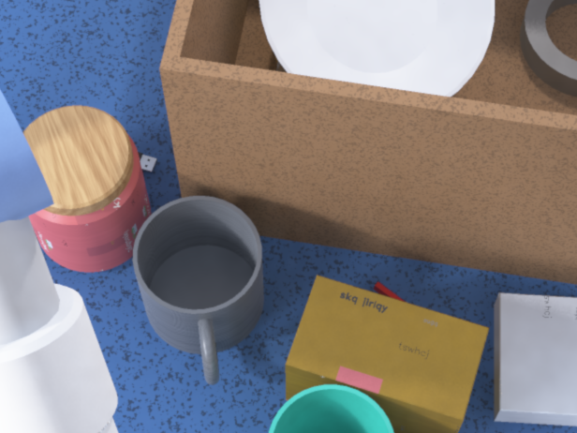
Measured in 3D, the distance from the jar at pixel (87,188) to the box at pixel (388,357) is 0.231 metres.
The estimated depth of the box at pixel (388,357) from the camera is 0.824 metres.
The z-distance from the camera to the jar at pixel (87,188) is 0.846 metres.
In camera coordinates, the spot at (365,344) has a depth of 0.828 metres.
Between the spot at (96,80) and the spot at (500,153), the more distant from the lens is the spot at (96,80).
The spot at (391,100) appears at a camera distance of 0.746 metres.
The distance from the spot at (500,153) to the spot at (365,344) is 0.157 metres.
